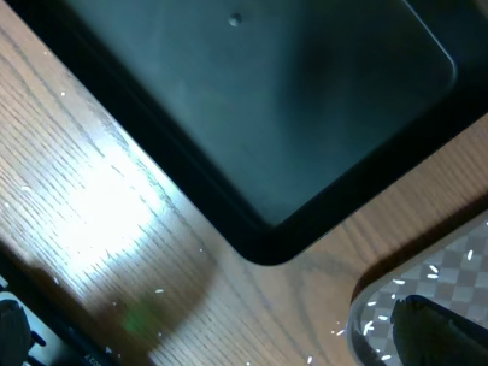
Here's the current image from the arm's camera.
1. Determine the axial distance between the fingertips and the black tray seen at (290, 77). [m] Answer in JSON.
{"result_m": 0.19}
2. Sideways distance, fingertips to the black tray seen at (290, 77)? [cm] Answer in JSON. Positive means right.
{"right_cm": 5}
